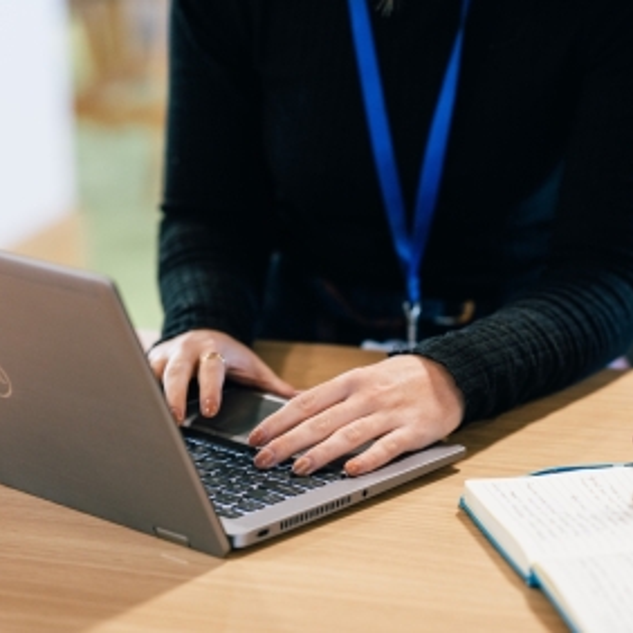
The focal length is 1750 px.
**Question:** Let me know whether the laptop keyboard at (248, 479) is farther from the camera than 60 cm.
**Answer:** yes

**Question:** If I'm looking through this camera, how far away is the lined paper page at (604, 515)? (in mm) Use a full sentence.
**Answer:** The distance from the camera to the lined paper page at (604, 515) is 1178 mm.

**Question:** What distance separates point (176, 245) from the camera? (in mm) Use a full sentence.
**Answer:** In camera coordinates, point (176, 245) has a depth of 1673 mm.

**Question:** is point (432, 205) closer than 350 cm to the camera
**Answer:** yes

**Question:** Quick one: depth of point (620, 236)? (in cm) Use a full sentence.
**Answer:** Looking through the camera, point (620, 236) is about 152.4 cm away.

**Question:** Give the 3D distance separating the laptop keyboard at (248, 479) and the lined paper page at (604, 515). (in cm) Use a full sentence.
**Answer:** The real-world distance between the laptop keyboard at (248, 479) and the lined paper page at (604, 515) is approximately 25.1 cm.

